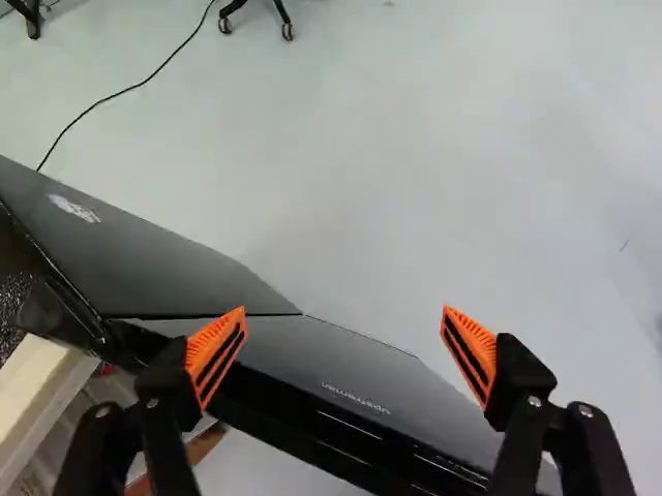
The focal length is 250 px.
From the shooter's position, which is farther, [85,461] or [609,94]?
[609,94]

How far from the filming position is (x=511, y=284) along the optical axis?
96.5cm

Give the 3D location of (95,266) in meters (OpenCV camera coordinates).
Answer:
(-0.277, 0.009, 0.274)

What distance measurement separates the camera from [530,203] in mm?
1037

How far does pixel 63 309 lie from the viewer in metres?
0.210

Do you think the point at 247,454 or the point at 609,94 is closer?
the point at 247,454

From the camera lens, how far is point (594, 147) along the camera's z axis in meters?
1.067

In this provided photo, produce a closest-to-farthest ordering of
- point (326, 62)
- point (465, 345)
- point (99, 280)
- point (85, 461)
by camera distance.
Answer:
point (85, 461), point (465, 345), point (99, 280), point (326, 62)

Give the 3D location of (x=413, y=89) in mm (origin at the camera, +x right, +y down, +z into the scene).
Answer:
(355, -832, 1206)

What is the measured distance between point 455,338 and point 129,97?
1976 mm

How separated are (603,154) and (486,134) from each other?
0.509 metres

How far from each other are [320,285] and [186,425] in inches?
35.71

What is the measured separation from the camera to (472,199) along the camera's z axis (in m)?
1.059

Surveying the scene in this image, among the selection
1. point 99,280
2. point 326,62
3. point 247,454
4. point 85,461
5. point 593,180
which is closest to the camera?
point 85,461

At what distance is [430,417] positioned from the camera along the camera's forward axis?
26.4cm

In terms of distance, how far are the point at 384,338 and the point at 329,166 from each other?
0.793m

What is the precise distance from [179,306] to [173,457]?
27.7 centimetres

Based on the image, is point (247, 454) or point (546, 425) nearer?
point (546, 425)

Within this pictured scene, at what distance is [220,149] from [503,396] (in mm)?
1432

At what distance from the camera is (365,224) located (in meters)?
1.070

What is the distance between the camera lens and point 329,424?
196 mm

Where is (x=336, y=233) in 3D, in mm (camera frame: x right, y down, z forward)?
(-18, -111, 1072)

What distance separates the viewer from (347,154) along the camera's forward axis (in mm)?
1158
